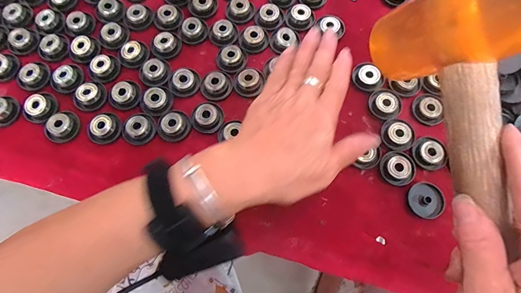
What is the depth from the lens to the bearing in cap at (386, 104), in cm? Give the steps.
Edges: (367, 104), (401, 104)
Real span across the line of sight ≈ 3.4 cm
Apparent span = 401 - 367 = 34 px
Focal length ≈ 310 px
Depth = focal length × real span / apparent span = 310 × 3.4 / 34 = 31.0 cm
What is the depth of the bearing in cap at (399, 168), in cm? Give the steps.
Edges: (378, 168), (416, 168)
Real span across the line of sight ≈ 3.6 cm
Apparent span = 416 - 378 = 38 px
Depth = focal length × real span / apparent span = 310 × 3.6 / 38 = 29.4 cm
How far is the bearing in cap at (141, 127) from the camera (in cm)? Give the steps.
Edges: (122, 129), (156, 129)
Real span across the line of sight ≈ 3.4 cm
Apparent span = 156 - 122 = 34 px
Depth = focal length × real span / apparent span = 310 × 3.4 / 34 = 31.0 cm
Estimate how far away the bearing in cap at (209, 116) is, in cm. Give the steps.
Edges: (191, 118), (224, 118)
Real span across the line of sight ≈ 3.2 cm
Apparent span = 224 - 191 = 33 px
Depth = focal length × real span / apparent span = 310 × 3.2 / 33 = 30.1 cm
